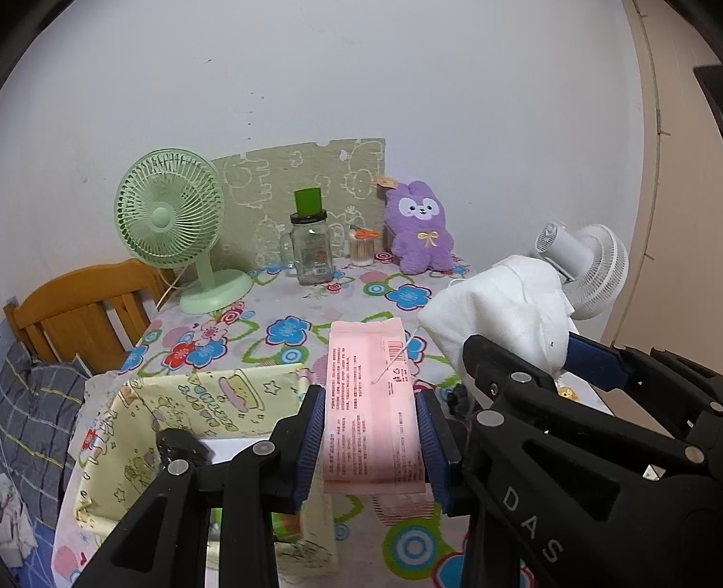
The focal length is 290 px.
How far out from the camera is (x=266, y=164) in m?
0.59

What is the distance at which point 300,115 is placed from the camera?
549 millimetres

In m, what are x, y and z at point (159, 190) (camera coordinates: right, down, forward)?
(-0.319, -0.172, 0.362)

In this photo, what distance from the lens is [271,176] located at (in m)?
0.60

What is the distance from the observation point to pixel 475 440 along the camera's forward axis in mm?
57

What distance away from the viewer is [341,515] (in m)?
0.20

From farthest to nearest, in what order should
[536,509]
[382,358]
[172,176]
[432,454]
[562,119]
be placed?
[562,119] > [172,176] > [382,358] > [432,454] > [536,509]

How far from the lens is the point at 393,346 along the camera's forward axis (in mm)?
137

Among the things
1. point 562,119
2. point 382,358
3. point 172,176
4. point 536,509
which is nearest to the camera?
point 536,509

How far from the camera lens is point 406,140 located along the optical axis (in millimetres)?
612

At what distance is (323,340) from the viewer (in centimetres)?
41.7

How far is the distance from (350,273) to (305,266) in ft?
0.34

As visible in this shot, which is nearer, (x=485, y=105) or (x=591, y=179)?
(x=485, y=105)

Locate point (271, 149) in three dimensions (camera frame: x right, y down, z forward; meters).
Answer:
(-0.200, -0.325, 0.575)

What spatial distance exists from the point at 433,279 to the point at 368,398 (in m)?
0.49

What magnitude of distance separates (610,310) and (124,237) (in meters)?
1.64

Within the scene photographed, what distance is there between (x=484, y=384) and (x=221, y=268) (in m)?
0.71

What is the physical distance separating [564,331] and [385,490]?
106mm

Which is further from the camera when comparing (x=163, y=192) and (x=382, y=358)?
(x=163, y=192)

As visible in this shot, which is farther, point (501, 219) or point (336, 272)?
point (501, 219)

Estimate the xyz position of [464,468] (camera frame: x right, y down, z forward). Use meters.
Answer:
(0.025, 0.042, 0.059)

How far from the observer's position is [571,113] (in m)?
0.60

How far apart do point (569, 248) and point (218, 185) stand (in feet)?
2.59
